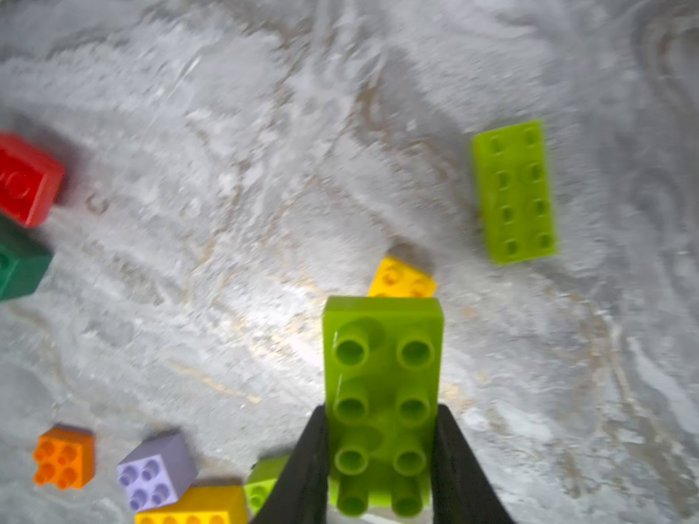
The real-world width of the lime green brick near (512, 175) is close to 4 cm.
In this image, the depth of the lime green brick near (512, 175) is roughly 16 cm.
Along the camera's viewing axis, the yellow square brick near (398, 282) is 16 cm out.
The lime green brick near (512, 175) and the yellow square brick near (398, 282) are 8 cm apart.
